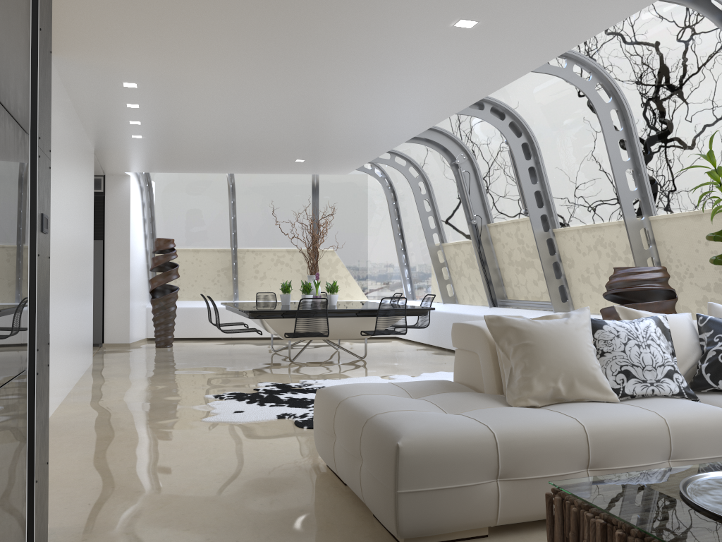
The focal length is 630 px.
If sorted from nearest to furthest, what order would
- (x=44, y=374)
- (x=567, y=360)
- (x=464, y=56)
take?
(x=44, y=374) → (x=567, y=360) → (x=464, y=56)

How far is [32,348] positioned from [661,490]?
2185mm

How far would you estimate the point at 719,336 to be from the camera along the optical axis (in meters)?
3.52

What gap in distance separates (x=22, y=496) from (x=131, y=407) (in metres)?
3.63

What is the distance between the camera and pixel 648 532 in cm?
170

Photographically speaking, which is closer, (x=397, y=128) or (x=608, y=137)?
(x=608, y=137)

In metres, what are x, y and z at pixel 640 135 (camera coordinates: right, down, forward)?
(2.67, -1.30, 5.97)

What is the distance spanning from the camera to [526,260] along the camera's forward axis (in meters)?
8.26

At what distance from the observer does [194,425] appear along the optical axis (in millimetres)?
4787

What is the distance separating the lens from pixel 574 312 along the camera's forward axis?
3.50 m

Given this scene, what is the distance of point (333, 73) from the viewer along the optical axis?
5.40 metres

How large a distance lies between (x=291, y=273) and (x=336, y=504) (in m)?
9.15

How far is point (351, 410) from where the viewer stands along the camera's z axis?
3.19 metres

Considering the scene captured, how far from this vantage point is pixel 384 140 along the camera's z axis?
7955 mm

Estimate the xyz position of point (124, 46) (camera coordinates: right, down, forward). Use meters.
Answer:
(-1.81, -1.72, 4.79)

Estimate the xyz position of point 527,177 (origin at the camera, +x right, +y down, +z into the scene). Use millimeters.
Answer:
(1995, -1118, 7482)

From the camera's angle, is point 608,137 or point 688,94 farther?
point 608,137

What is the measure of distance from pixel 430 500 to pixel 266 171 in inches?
326

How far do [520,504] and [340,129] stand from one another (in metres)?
5.51

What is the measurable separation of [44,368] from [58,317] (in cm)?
347

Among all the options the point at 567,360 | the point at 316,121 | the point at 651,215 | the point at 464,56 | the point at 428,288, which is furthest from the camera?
the point at 428,288

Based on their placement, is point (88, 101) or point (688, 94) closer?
point (688, 94)

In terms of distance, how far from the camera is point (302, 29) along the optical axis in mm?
4458
